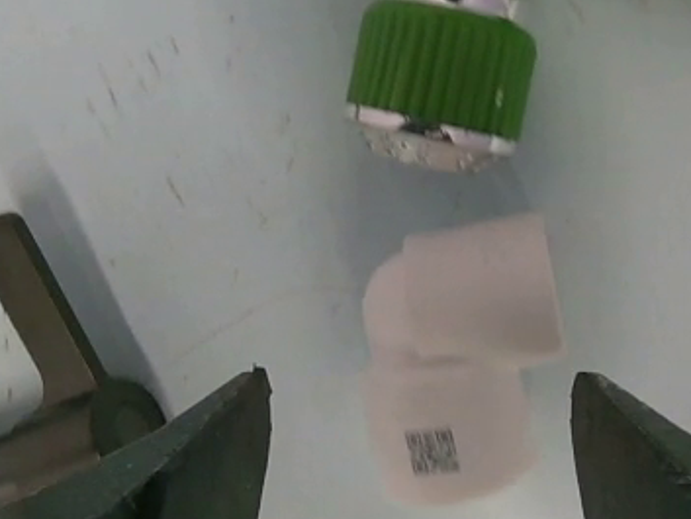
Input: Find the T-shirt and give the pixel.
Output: I don't see any T-shirt in this image.
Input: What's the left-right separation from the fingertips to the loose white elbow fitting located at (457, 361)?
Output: 0.8 cm right
